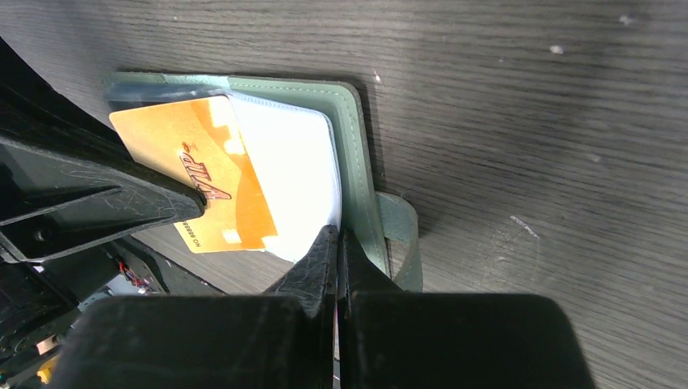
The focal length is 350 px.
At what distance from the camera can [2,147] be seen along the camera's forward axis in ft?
0.46

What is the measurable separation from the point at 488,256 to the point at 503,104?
55mm

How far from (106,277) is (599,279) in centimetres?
47.0

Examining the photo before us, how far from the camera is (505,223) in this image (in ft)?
0.35

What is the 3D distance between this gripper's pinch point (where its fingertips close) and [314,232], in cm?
1.5

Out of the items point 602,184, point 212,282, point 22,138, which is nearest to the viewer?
point 602,184

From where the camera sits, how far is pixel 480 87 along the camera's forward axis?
0.288 feet

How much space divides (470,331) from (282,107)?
0.11 m

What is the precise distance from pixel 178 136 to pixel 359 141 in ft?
0.27

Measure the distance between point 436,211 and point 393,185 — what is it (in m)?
0.02

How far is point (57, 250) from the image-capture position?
16.2cm

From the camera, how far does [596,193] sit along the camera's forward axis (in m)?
0.09

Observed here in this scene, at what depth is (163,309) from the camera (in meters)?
0.03

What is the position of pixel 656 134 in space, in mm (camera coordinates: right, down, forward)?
(66, -13, 74)

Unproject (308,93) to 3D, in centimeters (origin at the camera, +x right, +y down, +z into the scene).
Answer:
(-1.2, -3.4, 11.5)

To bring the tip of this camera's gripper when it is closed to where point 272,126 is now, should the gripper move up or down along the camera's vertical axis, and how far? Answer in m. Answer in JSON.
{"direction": "up", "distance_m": 0.043}

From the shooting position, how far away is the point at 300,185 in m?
0.14

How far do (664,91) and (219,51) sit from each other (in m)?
0.13

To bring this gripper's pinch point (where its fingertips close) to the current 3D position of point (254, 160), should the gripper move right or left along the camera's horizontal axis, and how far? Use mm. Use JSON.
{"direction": "left", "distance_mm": 36}

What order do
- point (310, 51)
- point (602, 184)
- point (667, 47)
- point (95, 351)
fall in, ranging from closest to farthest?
1. point (95, 351)
2. point (667, 47)
3. point (602, 184)
4. point (310, 51)

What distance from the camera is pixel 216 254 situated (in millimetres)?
262

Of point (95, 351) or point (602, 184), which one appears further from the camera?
point (602, 184)

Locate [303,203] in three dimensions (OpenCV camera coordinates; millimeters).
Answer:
(-18, 3, 150)

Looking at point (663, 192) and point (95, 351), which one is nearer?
point (95, 351)

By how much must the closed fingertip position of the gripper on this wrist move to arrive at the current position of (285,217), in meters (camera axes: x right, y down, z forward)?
(-0.025, -0.007, 0.015)

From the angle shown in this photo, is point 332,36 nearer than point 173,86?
Yes

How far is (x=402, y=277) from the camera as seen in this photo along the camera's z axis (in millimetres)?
119
